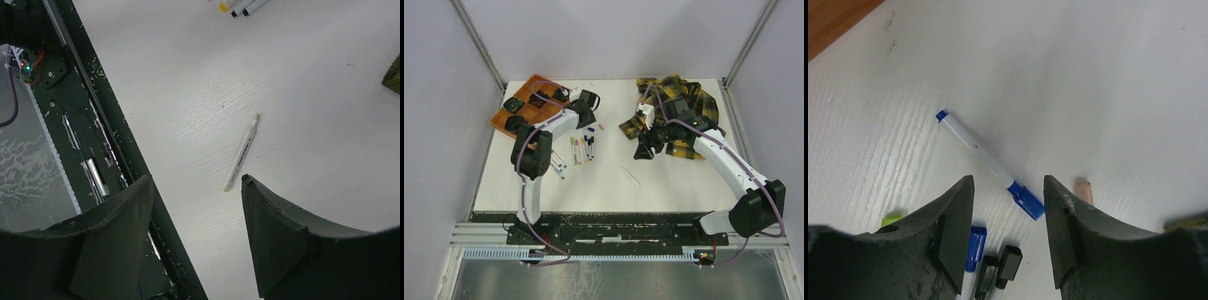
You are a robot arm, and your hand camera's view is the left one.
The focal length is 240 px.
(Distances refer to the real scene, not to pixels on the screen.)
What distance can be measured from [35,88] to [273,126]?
44.3 cm

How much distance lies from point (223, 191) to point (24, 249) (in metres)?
0.307

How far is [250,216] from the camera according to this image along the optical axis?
123mm

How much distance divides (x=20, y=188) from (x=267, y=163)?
1.602 feet

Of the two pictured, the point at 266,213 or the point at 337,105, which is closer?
the point at 266,213

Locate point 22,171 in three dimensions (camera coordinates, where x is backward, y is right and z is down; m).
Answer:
(-0.489, -0.358, 0.042)

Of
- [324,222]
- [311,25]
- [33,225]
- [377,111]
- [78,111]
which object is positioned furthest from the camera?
[33,225]

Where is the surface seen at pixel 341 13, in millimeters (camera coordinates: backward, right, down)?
(-281, 164, -159)

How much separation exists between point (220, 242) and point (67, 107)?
35.1cm

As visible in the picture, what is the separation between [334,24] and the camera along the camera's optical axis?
284 mm

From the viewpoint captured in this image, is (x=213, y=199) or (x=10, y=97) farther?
(x=10, y=97)

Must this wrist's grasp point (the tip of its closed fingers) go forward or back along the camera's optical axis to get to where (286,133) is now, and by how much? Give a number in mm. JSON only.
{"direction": "forward", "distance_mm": 159}

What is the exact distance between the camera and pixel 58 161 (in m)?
0.450

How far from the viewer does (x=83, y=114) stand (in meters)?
0.426

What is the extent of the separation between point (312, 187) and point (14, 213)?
56.8 centimetres

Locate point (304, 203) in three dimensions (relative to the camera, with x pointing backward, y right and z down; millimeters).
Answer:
(-304, 130, 66)

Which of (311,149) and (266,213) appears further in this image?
(311,149)

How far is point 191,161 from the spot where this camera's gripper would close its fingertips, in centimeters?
20.9

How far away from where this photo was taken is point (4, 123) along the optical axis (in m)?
0.500

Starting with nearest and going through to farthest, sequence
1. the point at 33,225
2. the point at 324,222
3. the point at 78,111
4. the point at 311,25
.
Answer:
the point at 324,222, the point at 311,25, the point at 78,111, the point at 33,225

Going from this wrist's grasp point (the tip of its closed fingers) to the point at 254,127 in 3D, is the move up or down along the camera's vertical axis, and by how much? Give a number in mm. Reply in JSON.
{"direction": "up", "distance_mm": 47}

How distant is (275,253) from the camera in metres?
0.082

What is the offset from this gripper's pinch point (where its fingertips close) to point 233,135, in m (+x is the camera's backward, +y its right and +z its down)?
(-0.184, 0.048, -0.038)

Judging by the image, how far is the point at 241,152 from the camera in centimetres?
32.1

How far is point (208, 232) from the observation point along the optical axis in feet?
1.155

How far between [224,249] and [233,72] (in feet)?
0.806

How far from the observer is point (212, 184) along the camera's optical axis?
1.140 feet
